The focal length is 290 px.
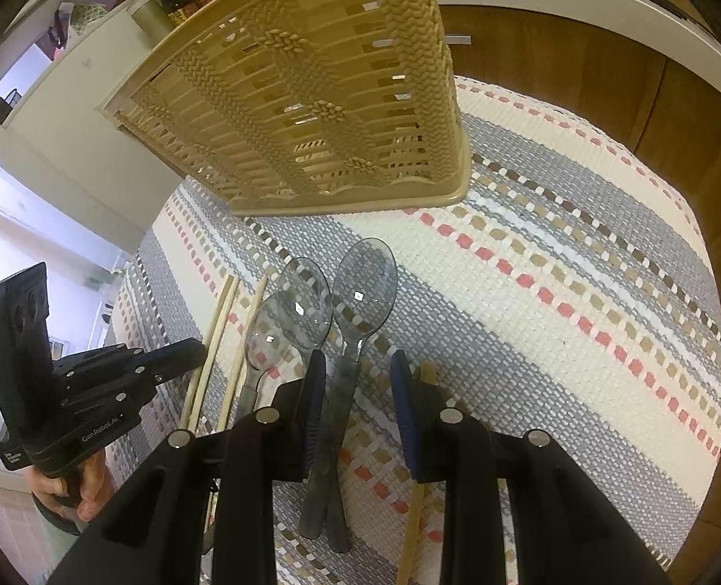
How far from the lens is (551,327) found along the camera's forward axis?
0.118 metres

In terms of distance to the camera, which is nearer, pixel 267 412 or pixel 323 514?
pixel 267 412

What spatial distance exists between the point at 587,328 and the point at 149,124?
257 mm

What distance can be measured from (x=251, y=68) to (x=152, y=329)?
0.784ft

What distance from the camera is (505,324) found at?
5.00 inches

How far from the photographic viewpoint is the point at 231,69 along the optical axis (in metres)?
0.083

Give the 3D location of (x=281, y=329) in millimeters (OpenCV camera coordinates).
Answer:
(-47, 22, 170)

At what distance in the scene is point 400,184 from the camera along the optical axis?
150mm

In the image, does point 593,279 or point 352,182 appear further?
point 352,182

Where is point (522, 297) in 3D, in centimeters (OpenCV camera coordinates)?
(7.9, 0.2, 12.8)

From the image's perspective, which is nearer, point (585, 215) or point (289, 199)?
point (585, 215)

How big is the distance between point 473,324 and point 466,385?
2.9 cm

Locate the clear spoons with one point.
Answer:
(355, 290)

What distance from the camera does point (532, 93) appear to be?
0.769 ft

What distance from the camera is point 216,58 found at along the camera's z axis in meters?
0.077

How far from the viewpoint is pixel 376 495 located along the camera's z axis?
120mm

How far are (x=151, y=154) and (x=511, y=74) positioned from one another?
31.66 inches

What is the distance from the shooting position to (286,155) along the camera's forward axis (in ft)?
0.451
